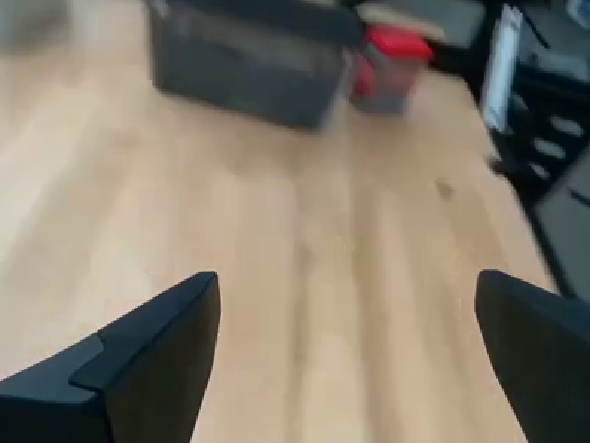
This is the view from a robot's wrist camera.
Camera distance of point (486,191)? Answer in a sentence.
The distance between the lens and point (486,191) is 0.496 m.
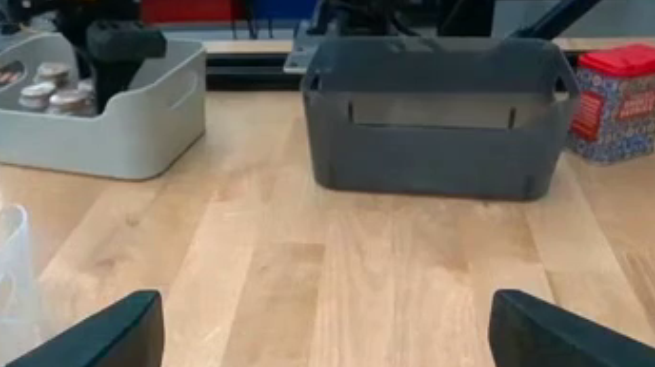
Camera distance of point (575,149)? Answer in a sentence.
The distance between the lens and point (575,149) is 0.539 m.
